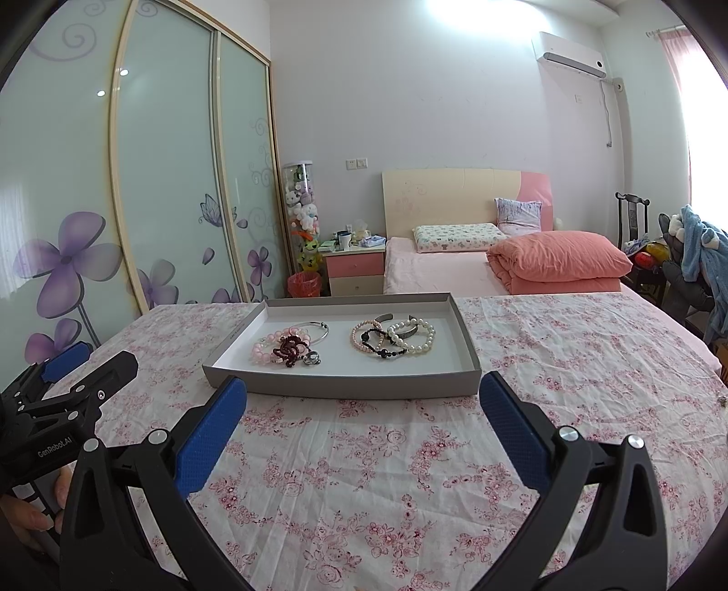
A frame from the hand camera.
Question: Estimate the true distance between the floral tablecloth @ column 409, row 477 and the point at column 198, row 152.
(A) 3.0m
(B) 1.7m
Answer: (B)

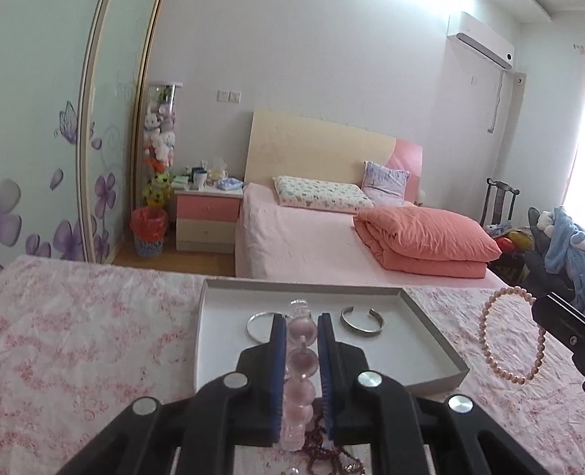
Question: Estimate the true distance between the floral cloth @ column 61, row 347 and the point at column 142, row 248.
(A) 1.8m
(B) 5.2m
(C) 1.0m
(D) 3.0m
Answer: (A)

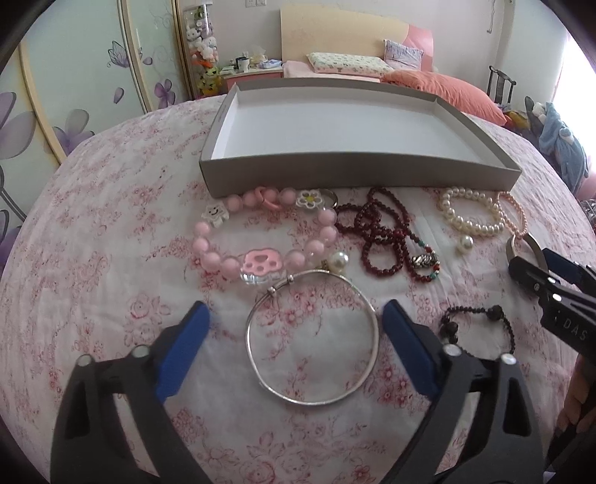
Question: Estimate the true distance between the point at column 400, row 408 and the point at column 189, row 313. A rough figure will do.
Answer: 0.1m

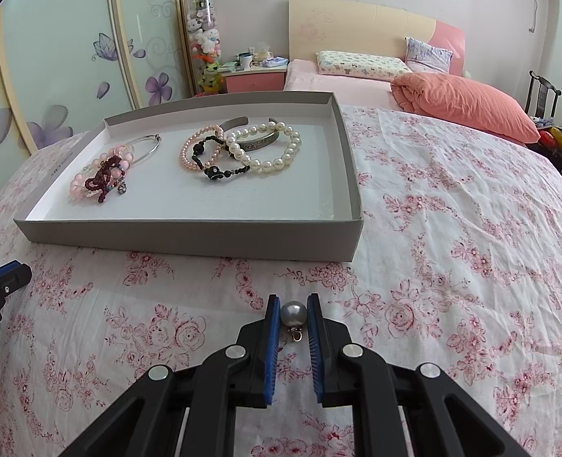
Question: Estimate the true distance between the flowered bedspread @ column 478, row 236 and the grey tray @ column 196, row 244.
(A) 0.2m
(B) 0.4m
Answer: (A)

